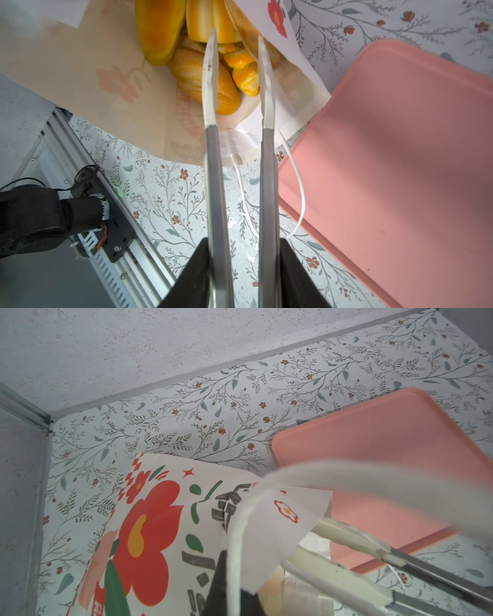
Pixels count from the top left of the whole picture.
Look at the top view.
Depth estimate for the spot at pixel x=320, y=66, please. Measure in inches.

10.7 inches

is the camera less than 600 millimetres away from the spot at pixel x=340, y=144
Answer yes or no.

yes

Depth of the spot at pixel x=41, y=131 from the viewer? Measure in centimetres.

46.8 centimetres

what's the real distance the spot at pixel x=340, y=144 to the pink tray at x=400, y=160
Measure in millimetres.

72 millimetres

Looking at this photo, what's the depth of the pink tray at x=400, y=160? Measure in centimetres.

22.4 centimetres

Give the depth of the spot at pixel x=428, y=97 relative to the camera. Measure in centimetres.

22.3 centimetres

